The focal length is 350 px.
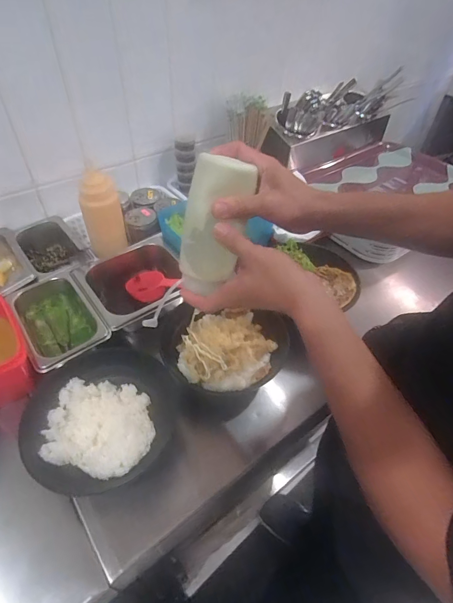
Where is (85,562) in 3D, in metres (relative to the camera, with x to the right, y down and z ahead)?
(-0.155, 0.287, 0.386)

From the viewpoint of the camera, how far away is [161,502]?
0.432 m

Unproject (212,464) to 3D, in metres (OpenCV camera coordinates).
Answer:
(-0.019, 0.217, 0.469)

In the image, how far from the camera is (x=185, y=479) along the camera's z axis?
0.456 meters

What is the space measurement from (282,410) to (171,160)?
59.7cm

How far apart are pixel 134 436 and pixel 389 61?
1.314 metres

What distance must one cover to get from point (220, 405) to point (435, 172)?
817 millimetres

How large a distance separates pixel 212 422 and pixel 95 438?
6.37 inches

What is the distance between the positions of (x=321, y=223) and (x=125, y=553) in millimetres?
431

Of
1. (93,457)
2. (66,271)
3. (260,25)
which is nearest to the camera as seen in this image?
(93,457)

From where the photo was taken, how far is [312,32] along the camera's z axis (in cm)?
89.6

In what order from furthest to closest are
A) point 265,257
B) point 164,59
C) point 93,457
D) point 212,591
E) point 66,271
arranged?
point 212,591, point 164,59, point 66,271, point 93,457, point 265,257

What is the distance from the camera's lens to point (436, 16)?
3.601 ft

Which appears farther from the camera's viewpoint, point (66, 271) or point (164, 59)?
point (164, 59)

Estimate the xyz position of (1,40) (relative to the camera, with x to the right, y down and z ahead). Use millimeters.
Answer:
(-332, -385, 519)

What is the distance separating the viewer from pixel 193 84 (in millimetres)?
776

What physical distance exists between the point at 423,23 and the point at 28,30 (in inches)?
45.65

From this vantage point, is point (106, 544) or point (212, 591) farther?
point (212, 591)

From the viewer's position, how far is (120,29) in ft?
2.005

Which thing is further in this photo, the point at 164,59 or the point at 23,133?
the point at 164,59

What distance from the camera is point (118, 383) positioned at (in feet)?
1.647

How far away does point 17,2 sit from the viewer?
0.502 meters

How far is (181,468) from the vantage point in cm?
46.6
